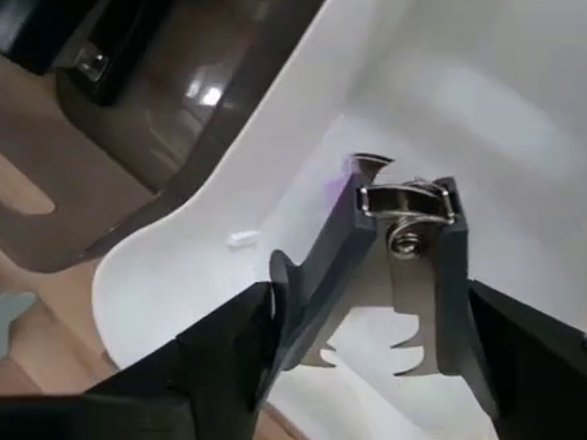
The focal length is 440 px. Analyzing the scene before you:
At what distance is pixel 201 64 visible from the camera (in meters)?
0.206

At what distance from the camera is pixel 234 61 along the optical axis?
0.200 m

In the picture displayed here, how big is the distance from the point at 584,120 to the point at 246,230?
0.134 metres

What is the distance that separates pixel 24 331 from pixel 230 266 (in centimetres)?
15.8

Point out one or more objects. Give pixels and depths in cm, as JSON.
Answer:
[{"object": "black staple remover", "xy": [393, 243], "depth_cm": 8.0}]

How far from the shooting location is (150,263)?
142mm

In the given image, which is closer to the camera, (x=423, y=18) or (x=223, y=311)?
(x=223, y=311)

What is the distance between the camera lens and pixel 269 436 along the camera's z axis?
205mm

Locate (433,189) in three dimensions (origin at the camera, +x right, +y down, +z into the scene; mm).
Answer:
(27, -6, 83)

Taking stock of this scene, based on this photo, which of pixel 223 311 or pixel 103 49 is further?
pixel 103 49

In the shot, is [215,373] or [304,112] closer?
[215,373]

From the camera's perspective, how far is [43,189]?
6.99 inches

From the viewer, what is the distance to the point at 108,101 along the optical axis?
224 millimetres

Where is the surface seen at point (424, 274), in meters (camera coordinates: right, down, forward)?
(0.026, 0.011, 0.085)

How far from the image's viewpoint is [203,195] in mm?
144

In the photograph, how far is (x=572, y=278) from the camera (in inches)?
5.76

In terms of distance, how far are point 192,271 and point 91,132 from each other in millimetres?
118

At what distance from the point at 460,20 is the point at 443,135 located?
0.139 feet
